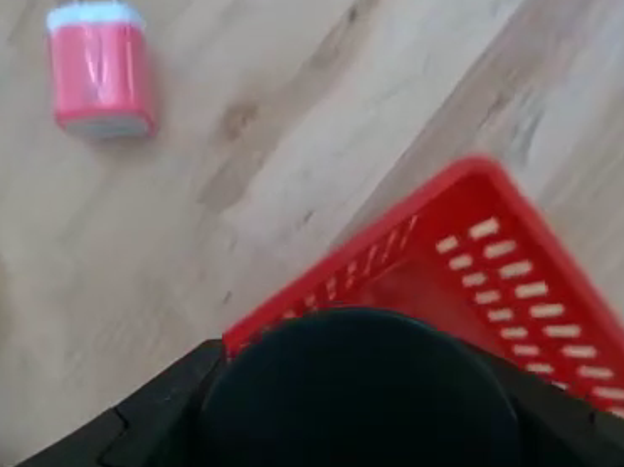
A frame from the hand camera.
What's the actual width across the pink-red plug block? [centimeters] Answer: approximately 2.9 centimetres
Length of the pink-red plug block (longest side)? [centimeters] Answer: approximately 4.1 centimetres
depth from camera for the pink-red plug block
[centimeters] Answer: approximately 15.9 centimetres
